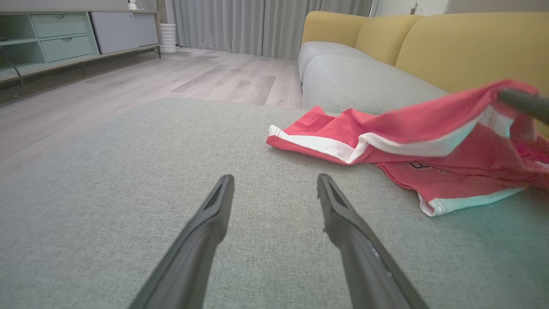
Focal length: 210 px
Find the distance between the wood floor seen at 128,82 and the camera. Give it in m. Digits only.
=> 1.63
Between the spot at pixel 152,49 and the wood floor seen at 128,82, what's the distance? Give it in m. Digits only.
=> 1.33
Of the spot at pixel 343,295 and the spot at pixel 401,51, which is a longer way from the camera?
=> spot at pixel 401,51
Of the two, the spot at pixel 359,95 and the spot at pixel 395,83, which one is farther back?
=> spot at pixel 395,83
What's the depth to the spot at pixel 152,49? Give it in m. Digits only.
=> 2.61
Between the spot at pixel 443,289 and the spot at pixel 206,158, which is at greater depth?
=> spot at pixel 206,158
